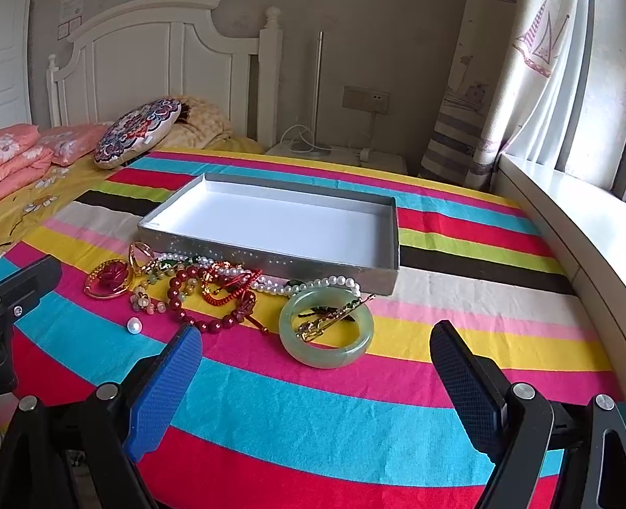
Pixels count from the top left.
what is distance of the surface at <371, 441> to the camera
(Unit: inches) Format: JSON
=> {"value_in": 7.3}
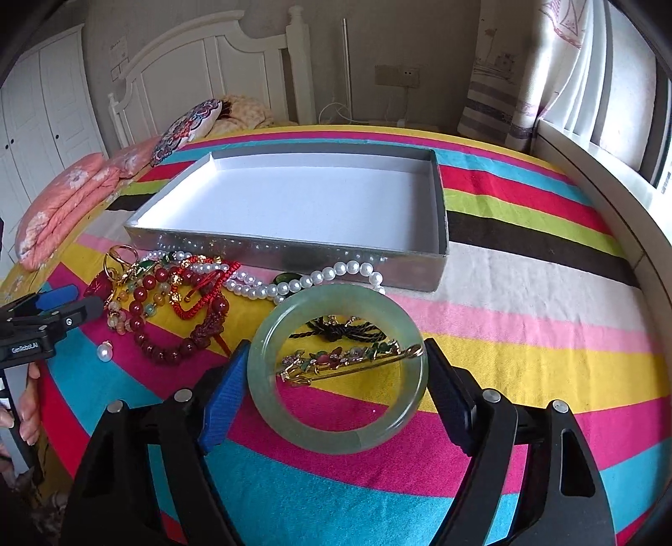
what is distance of the surface at <148, 302> to the camera
(Unit: inches) Format: JSON
=> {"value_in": 6.5}
